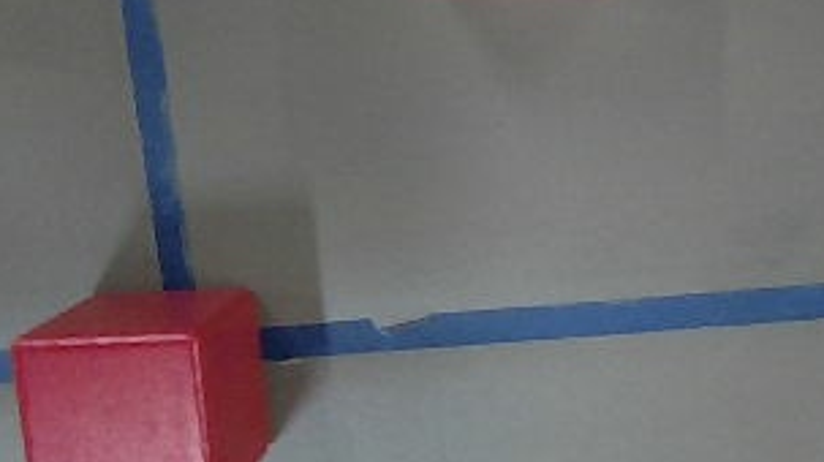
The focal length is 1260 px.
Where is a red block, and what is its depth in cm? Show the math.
Pixel: (140, 387)
Edges: (20, 412), (265, 399)
Span in pixels = sqrt((265 - 20)^2 + (412 - 399)^2) = 245 px
Real span ≈ 6.4 cm
Distance from the camera = focal length * real span / span in pixels = 1260 * 6.4 / 245 = 32.9 cm
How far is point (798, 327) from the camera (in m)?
0.346
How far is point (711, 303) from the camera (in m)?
0.347
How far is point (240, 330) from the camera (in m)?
0.344
